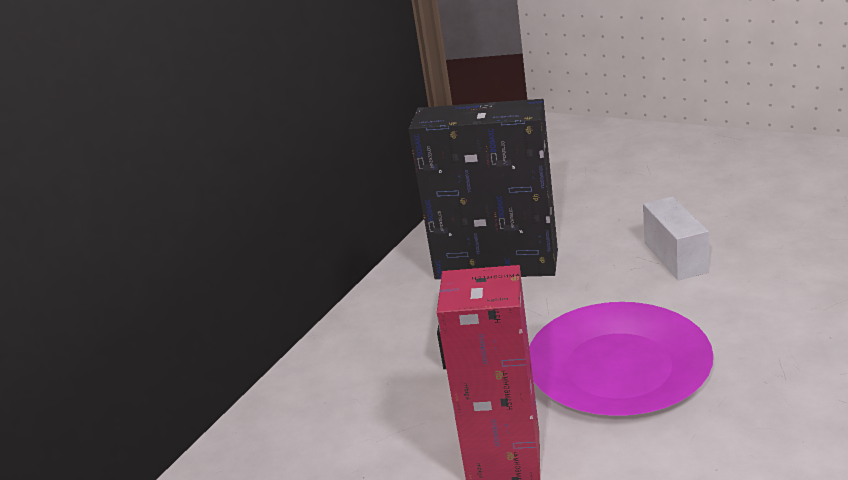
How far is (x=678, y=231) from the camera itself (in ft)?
3.792

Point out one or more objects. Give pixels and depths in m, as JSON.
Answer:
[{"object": "plate", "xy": [620, 358], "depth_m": 1.055}]

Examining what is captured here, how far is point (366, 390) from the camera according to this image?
108.0 centimetres

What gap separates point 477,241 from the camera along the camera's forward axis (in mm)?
1214

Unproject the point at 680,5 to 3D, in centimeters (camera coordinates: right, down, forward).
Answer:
(38.6, -35.3, 144.9)

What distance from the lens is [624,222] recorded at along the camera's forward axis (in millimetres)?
1309

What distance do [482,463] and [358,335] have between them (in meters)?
0.307

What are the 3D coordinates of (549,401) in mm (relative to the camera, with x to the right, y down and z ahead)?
(133, 171, 1018)

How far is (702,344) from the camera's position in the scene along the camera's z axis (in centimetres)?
103.5

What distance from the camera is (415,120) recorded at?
116.5cm

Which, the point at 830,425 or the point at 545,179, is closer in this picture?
the point at 830,425

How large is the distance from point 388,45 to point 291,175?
1.082ft

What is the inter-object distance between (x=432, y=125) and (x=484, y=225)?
146mm

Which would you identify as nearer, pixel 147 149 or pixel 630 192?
pixel 147 149

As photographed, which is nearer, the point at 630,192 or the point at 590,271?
the point at 590,271

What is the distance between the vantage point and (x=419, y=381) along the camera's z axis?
1.080 meters

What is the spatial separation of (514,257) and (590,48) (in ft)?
1.651

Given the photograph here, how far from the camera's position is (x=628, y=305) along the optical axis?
1.115 m
